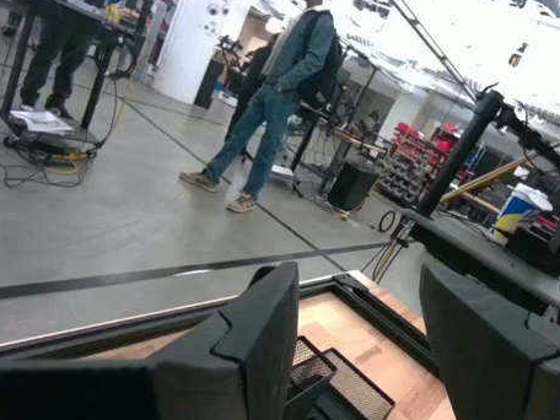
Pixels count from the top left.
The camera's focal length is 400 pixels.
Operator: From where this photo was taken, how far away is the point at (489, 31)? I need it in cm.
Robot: 416.6 cm
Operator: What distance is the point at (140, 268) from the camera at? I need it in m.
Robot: 2.054 m
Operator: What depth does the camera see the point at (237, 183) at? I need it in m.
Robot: 3.891 m
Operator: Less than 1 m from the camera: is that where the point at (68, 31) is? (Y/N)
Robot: N
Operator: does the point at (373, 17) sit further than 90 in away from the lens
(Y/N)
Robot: Y
